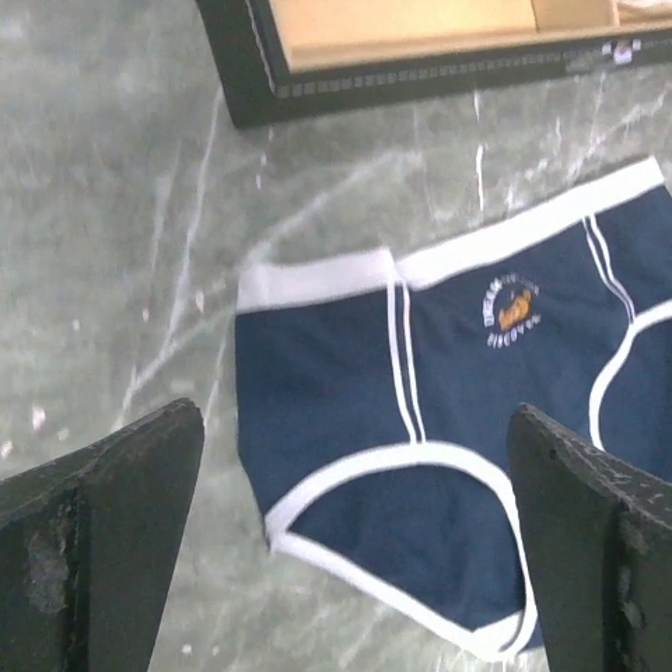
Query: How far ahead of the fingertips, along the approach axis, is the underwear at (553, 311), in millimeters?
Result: 127
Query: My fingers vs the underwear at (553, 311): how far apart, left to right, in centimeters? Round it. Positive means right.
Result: 10
